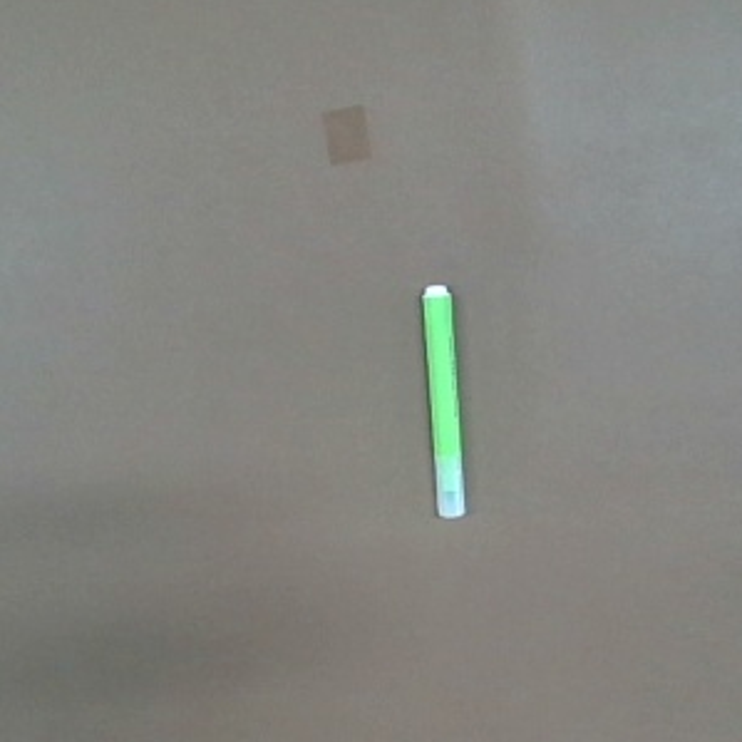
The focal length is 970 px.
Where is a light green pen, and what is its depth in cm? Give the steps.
Pixel: (438, 301)
Endpoints: (436, 286), (452, 516)
Size in the image = sqrt((452 - 436)^2 + (516 - 286)^2) = 231 px
True size: about 13.3 cm
Distance = focal length * true size / size in the image = 970 * 13.3 / 231 = 55.8 cm
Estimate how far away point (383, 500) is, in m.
0.565
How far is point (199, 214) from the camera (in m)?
0.546
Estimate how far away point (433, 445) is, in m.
0.560
